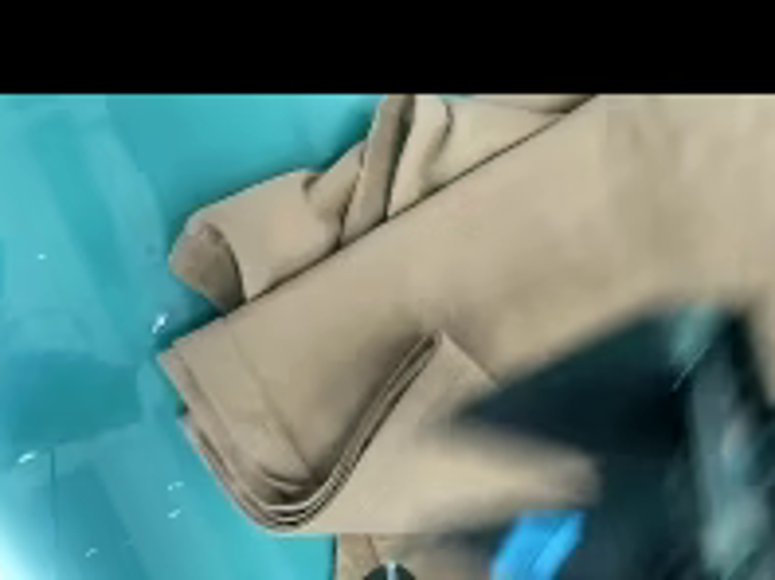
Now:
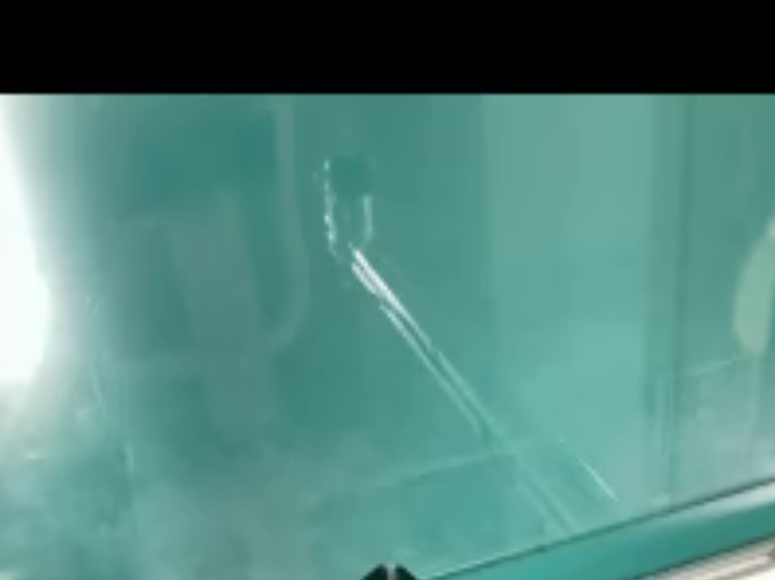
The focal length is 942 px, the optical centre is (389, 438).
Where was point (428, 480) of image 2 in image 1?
out of view
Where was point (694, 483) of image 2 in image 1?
out of view
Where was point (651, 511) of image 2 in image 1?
out of view
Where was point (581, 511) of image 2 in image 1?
out of view
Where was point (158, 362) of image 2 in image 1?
out of view
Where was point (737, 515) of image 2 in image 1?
out of view
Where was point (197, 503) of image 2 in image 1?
out of view
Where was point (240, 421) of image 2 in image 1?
out of view
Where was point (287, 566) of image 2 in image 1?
out of view
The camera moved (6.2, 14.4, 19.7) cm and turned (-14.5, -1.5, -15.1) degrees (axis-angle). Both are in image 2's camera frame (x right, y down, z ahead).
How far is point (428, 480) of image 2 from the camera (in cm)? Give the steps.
Same point in image 1: out of view, so can't triangulate
Depth by eye ≈ 35.6 cm
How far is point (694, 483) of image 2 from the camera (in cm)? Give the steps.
Same point in image 1: out of view, so can't triangulate
Depth by eye ≈ 39.4 cm
